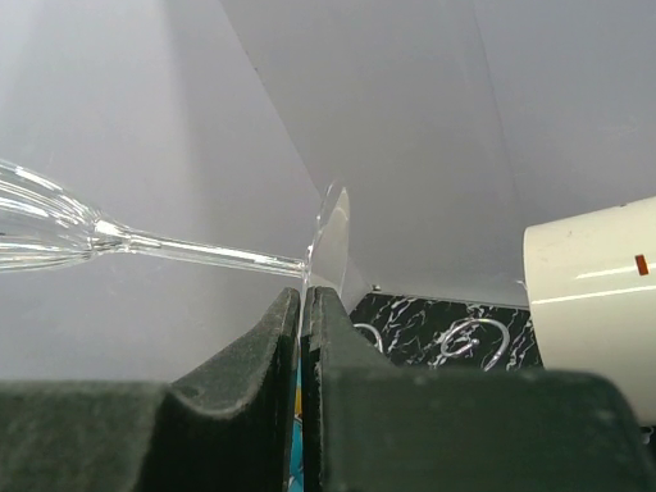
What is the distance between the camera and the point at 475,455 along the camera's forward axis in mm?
32

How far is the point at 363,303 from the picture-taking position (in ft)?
3.51

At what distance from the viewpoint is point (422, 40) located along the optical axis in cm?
70.6

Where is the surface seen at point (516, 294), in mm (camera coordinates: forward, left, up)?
(863, -325, -82)

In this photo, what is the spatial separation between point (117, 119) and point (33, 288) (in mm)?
270

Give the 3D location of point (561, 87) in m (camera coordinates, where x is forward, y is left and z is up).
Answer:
(0.631, -0.297, 0.201)

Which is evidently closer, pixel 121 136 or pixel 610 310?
pixel 610 310

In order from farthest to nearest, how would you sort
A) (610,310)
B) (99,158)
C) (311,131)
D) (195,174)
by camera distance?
1. (311,131)
2. (195,174)
3. (99,158)
4. (610,310)

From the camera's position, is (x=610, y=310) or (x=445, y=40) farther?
(x=445, y=40)

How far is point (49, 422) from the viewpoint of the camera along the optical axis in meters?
0.03

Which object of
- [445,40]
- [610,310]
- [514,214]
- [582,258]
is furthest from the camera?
[514,214]

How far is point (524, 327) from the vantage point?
0.81 m

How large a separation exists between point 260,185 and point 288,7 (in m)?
0.31

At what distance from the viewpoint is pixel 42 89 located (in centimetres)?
68.3

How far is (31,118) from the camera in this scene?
67.4 centimetres

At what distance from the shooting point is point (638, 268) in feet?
1.55

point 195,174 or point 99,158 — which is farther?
point 195,174

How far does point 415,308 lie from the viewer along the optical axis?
3.201ft

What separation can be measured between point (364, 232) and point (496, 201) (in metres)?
0.30

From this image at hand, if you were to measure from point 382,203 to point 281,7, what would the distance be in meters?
0.38

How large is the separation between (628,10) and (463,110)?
24.1 centimetres

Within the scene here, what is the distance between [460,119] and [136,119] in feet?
1.61

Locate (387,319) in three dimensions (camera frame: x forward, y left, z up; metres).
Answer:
(0.983, -0.116, -0.143)
